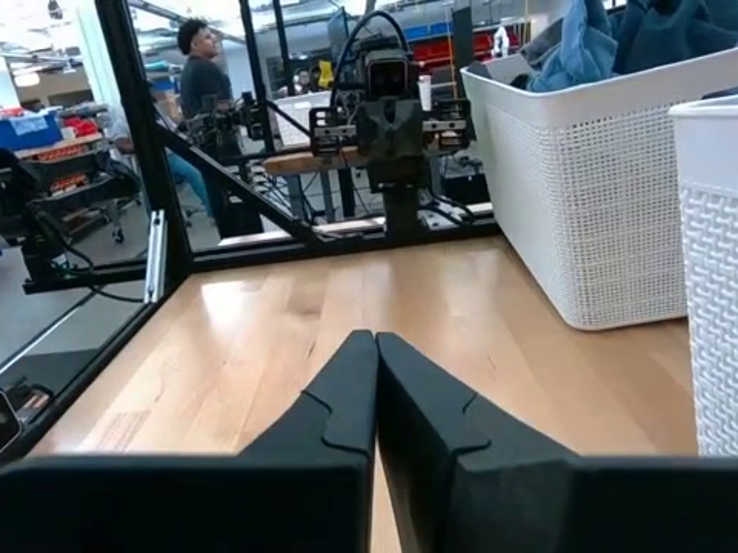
* **camera-to-surface at 125,288 distance:** 81cm.
* **straight-line distance the surface at 591,234 to the surface at 403,507:** 39cm.
* **depth reading for the surface at 403,507:** 8cm.
* **est. distance the surface at 718,39 to the surface at 734,66:** 14cm.
